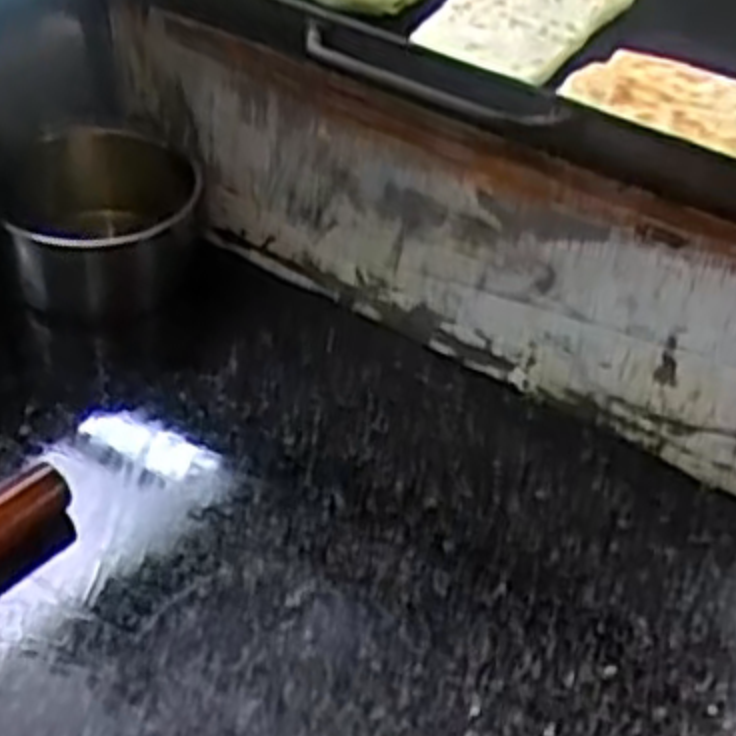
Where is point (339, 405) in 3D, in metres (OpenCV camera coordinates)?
(-0.018, 0.023, 0.726)

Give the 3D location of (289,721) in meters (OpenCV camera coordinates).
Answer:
(-0.038, 0.169, 0.561)

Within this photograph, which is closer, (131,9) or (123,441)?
(123,441)

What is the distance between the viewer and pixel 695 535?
679 mm

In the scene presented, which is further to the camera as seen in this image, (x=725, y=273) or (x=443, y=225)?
(x=443, y=225)

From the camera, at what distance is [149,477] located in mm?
654

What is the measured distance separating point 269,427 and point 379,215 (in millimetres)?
148

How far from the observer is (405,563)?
0.641 m

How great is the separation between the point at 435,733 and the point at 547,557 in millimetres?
132

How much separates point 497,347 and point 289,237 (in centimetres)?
16.0

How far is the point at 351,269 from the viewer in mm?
776

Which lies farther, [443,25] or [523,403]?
[523,403]

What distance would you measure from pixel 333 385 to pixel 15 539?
222mm

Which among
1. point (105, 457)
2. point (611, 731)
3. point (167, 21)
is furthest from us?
point (167, 21)

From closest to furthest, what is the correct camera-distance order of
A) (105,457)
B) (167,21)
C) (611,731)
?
(611,731) < (105,457) < (167,21)

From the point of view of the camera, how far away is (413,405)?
0.740m

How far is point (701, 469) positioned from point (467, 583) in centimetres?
17.2

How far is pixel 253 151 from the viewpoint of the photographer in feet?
2.478

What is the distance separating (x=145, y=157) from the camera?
78.5 cm

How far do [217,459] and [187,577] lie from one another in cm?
7.9

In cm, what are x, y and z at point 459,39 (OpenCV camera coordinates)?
(5.1, -18.6, 66.8)

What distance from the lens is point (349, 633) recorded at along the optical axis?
603 mm

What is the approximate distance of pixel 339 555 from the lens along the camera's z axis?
0.640m
